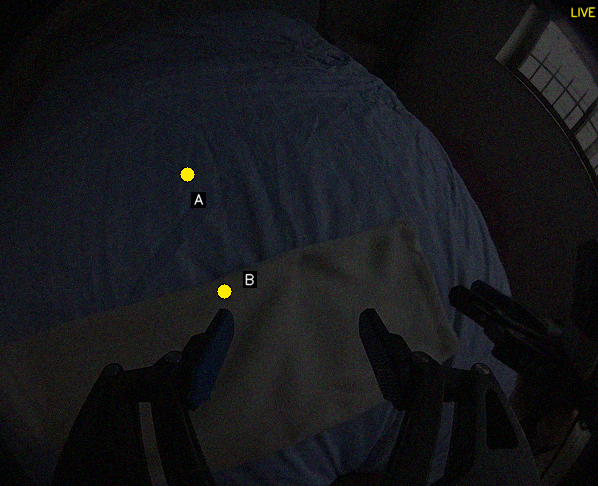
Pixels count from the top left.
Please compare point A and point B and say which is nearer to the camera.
point B

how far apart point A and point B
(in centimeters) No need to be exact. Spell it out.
nineteen centimetres

